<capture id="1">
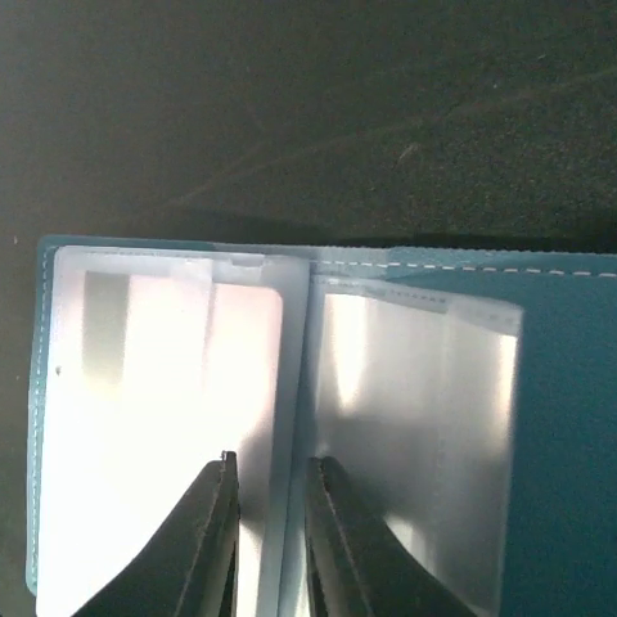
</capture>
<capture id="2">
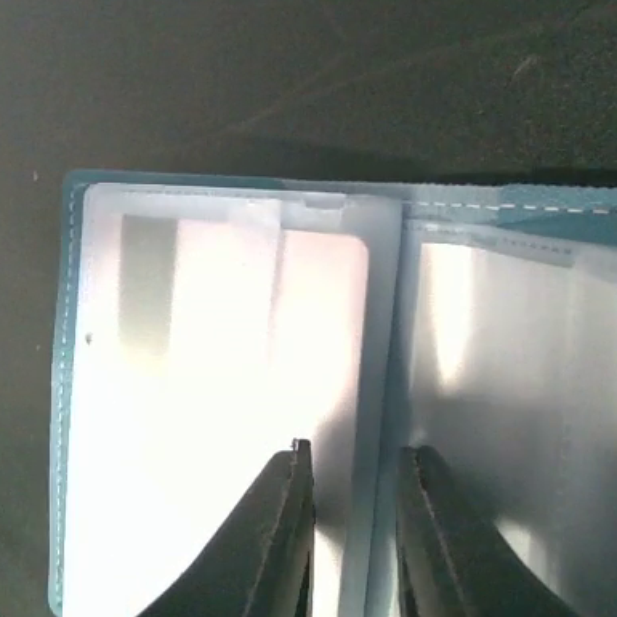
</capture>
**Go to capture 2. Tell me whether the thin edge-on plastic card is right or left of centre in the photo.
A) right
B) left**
A

